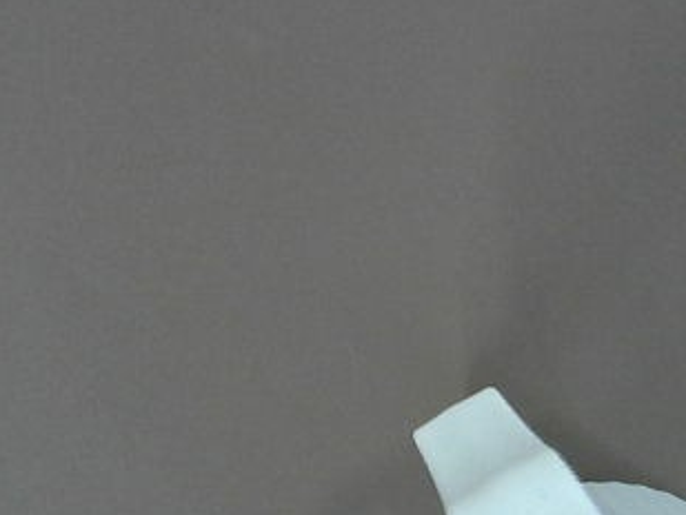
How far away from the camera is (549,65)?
0.696ft

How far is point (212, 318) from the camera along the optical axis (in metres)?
0.213

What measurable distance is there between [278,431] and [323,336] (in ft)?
0.072

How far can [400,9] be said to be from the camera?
21.1 cm

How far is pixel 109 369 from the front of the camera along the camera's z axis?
0.698 ft

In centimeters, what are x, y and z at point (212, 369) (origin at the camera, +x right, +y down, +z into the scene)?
(-2.7, 2.3, 21.3)

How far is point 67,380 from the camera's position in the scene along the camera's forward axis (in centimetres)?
21.3

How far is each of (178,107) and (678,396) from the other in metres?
0.119

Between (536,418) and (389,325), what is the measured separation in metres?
0.036

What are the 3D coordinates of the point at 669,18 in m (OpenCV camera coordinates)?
(0.066, -0.048, 0.212)

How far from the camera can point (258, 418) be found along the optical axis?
0.214 m

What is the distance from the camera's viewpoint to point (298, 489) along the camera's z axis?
214 millimetres

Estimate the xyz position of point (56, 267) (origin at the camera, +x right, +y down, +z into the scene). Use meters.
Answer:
(-0.059, 0.002, 0.212)

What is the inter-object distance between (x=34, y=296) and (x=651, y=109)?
0.132 meters

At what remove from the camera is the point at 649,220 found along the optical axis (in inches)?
8.42

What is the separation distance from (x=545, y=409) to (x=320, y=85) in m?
0.081

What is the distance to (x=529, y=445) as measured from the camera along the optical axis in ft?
0.673
